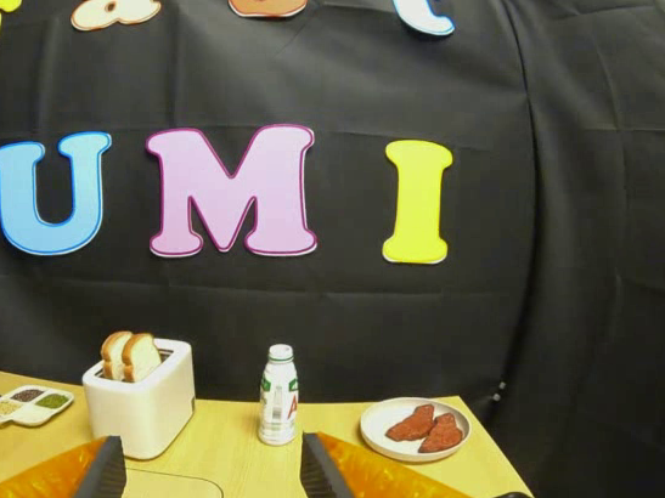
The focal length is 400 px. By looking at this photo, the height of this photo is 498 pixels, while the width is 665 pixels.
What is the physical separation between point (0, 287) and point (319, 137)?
0.847m

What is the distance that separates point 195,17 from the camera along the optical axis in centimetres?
76.3

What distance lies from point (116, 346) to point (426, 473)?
21.26 inches

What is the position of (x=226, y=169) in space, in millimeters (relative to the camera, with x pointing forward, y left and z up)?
(797, 219, 196)

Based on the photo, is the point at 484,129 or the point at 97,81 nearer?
the point at 97,81

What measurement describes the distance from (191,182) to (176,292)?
0.274 m

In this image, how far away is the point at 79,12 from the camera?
671mm

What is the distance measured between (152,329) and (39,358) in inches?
12.45

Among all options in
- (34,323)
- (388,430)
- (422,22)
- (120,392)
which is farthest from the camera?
(422,22)

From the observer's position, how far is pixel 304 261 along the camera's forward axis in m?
0.844

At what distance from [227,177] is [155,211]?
17.9 cm

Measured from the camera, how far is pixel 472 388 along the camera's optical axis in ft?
3.191

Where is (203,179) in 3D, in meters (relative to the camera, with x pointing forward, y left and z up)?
(0.786, 0.268, 0.173)

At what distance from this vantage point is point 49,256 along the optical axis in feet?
2.317

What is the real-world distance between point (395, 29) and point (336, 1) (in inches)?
6.85

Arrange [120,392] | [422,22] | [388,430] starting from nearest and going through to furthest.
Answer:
[120,392] < [388,430] < [422,22]

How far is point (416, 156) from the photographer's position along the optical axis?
2.928ft

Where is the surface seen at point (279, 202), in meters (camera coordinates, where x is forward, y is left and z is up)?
(0.825, 0.112, 0.114)

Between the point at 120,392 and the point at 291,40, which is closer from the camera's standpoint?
the point at 120,392

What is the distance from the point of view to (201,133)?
0.779 m

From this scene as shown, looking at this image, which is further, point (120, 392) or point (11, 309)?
point (11, 309)

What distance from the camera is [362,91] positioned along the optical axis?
861 millimetres

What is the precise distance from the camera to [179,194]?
775 mm
